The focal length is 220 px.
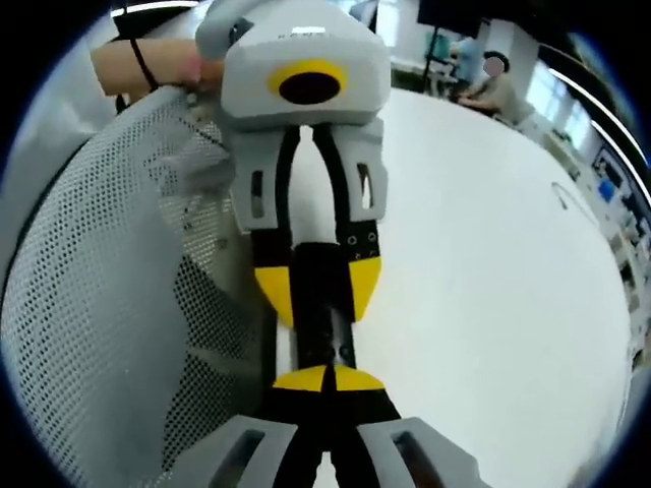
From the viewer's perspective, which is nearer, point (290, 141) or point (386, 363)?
point (290, 141)

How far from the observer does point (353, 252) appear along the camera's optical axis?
12.2cm

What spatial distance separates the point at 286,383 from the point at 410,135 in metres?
0.381

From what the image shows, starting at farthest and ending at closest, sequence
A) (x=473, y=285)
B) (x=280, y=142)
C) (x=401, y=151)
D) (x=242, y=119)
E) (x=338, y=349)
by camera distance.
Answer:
(x=401, y=151), (x=473, y=285), (x=338, y=349), (x=280, y=142), (x=242, y=119)

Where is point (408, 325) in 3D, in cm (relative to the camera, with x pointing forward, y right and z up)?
(15.0, 6.1, -4.8)

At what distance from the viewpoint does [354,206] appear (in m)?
0.115

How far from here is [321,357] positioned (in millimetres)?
121

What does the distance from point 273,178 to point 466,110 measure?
0.786m

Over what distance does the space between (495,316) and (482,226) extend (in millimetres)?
111

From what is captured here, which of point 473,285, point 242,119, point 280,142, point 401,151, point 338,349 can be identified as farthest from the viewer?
point 401,151

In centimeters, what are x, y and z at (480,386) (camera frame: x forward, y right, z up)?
(12.1, 12.5, -10.2)

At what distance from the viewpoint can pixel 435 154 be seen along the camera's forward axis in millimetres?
276

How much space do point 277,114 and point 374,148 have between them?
0.056 m

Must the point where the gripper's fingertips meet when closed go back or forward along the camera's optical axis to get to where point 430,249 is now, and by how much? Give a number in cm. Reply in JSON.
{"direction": "forward", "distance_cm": 5.7}

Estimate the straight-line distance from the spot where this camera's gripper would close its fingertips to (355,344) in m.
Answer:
0.018

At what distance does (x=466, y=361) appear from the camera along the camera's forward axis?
0.133 m

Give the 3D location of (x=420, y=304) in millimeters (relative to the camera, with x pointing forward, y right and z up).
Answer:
(158, 74, -34)

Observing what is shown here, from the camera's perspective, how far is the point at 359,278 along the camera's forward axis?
0.412 ft

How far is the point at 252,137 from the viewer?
0.099 m

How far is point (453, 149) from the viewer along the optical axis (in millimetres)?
293

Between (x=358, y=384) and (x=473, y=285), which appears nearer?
(x=358, y=384)

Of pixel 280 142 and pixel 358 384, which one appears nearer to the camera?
pixel 358 384

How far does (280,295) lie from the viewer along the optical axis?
0.127m

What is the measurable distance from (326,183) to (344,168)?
0.393 ft

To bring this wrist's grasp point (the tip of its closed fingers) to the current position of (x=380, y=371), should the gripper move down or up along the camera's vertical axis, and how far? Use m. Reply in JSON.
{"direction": "down", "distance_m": 0.021}

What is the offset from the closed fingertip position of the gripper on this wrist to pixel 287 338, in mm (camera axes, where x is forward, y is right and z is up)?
(16, -39, 2)

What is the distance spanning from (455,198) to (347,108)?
0.208m
